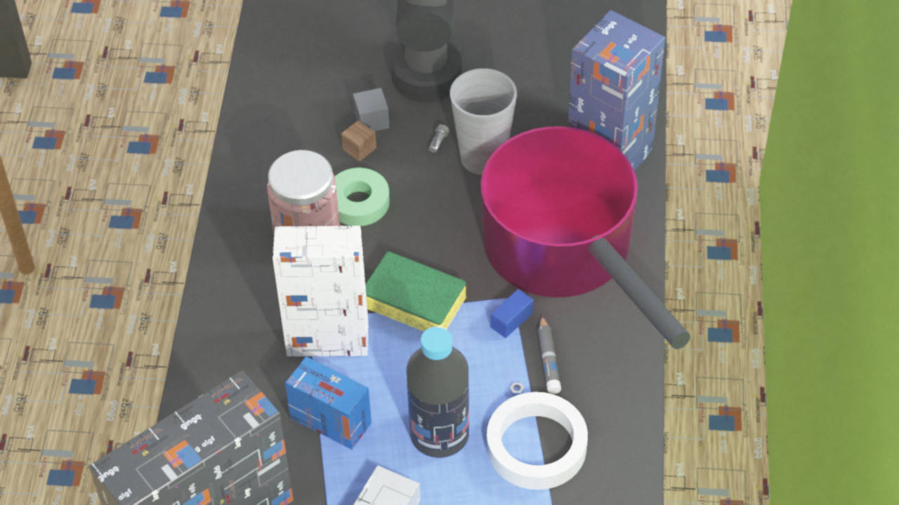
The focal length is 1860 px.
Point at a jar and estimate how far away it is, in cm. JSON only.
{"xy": [303, 191], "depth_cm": 199.9}
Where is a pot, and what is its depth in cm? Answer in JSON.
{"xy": [564, 208], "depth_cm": 212.2}
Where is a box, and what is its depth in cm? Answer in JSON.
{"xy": [322, 290], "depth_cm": 190.9}
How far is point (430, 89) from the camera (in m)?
2.209
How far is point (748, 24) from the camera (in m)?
3.617
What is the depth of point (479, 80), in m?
2.119
